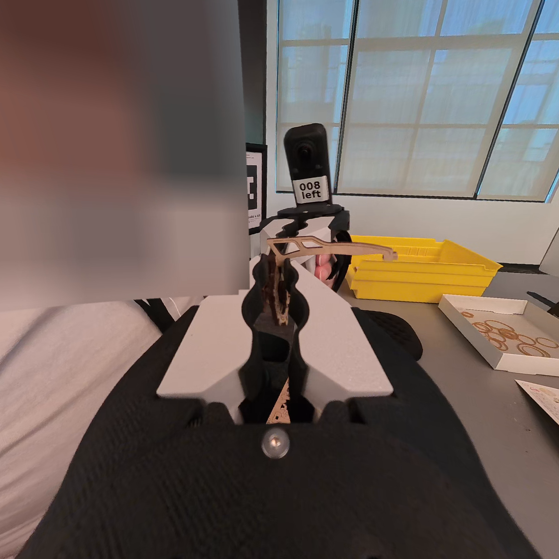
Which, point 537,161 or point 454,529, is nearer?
point 454,529

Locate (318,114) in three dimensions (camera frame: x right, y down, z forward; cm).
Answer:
(41.9, -177.9, 252.9)

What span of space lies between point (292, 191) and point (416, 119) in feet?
4.814

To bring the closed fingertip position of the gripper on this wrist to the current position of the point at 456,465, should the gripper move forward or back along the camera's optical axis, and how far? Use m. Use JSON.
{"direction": "back", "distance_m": 0.103}

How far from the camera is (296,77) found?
7.958 feet

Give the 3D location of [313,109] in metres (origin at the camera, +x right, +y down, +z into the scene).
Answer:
(0.361, -1.825, 2.519)

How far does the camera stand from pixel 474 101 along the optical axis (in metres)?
2.343

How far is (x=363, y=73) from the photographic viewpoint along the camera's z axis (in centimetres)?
235.7

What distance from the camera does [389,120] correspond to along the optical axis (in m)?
2.488

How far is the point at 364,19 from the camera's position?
2.200 metres

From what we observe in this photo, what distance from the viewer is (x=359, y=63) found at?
91.83 inches

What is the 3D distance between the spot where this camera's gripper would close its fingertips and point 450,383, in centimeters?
34.9

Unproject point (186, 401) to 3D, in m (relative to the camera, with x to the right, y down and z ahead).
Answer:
(-0.025, 0.032, 0.062)

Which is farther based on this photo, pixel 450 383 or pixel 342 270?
pixel 450 383

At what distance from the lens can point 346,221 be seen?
21.6 cm

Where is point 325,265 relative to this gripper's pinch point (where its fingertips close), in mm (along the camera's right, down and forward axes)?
(47, 0, 80)

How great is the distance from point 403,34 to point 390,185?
4.357 ft

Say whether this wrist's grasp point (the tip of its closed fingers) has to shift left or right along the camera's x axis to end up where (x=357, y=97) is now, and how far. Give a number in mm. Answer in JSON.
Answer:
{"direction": "right", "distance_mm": 810}

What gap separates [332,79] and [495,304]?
9.307 feet

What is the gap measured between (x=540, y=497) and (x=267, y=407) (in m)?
0.275

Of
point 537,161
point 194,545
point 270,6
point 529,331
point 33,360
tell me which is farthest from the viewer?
point 537,161

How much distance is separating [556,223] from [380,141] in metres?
2.167

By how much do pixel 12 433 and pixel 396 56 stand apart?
337.6 centimetres

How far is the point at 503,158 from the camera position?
2.494 meters

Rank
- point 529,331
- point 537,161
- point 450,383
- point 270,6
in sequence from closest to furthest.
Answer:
point 450,383 → point 529,331 → point 270,6 → point 537,161

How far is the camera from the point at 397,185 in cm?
271.4

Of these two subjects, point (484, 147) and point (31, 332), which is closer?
point (31, 332)
